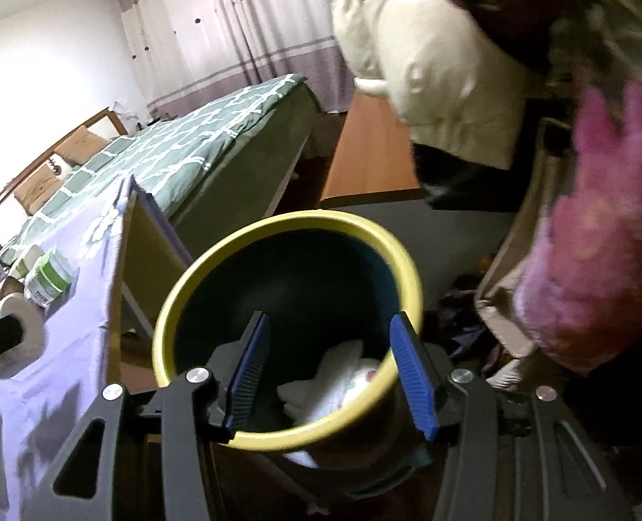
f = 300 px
The yellow-rimmed bin near (196, 286) has a depth from the camera of 28.9 cm.
The distance of the yellow-rimmed bin near (196, 286) from pixel (547, 188) is about 31.3 cm.
The distance from the camera to pixel (508, 322) comes out to 20.6 cm.
The estimated depth of pixel (284, 146) from the camera is 142.9 cm.
With pixel (568, 260) set to zero depth, pixel (121, 71) sits at 214.6 cm.
The vector from pixel (284, 146) to pixel (362, 290) has a length of 129.6 cm.
